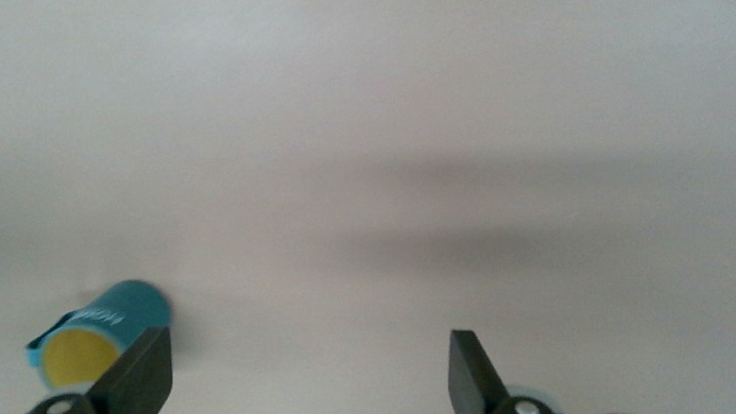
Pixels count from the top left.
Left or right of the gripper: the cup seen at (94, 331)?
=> left
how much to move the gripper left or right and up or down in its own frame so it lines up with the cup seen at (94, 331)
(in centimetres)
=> 20.6 left; 11.0 down
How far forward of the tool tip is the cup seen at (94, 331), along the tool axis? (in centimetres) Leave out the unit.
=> 23.4
